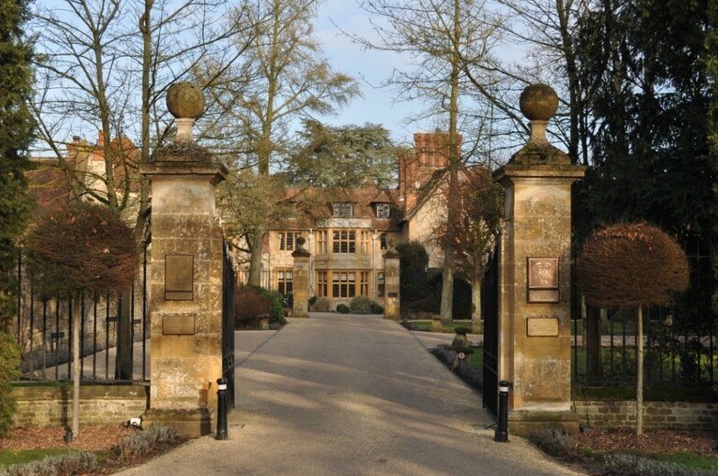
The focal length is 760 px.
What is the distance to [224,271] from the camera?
9580 mm

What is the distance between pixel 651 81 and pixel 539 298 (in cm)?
384

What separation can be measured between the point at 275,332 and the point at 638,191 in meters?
17.2

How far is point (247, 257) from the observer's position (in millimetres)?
45413

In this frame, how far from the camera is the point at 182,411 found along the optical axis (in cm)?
905

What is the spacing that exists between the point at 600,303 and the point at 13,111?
726cm

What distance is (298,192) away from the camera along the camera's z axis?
3260 cm

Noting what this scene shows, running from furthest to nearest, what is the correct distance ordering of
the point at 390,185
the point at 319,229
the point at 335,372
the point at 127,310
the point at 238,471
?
1. the point at 319,229
2. the point at 390,185
3. the point at 335,372
4. the point at 127,310
5. the point at 238,471

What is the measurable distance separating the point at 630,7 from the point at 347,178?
74.5 ft

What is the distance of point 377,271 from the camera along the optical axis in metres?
56.0

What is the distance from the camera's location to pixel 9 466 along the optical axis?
280 inches

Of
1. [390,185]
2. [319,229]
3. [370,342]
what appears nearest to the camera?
[370,342]

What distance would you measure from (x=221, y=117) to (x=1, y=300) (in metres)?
5.96

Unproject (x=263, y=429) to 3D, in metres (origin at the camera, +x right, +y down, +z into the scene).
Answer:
(-1.17, 2.35, 9.30)

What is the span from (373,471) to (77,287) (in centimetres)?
391

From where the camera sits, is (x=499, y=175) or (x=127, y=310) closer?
(x=499, y=175)

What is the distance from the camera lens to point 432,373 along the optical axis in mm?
14854

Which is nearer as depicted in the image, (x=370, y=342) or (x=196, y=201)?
(x=196, y=201)

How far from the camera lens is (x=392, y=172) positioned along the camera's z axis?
37.2 metres

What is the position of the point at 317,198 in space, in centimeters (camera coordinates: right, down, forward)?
(-182, -172, 3294)

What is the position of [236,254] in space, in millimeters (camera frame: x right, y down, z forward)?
(-6452, 870, 39913)

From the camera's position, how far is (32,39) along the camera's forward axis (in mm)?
10391
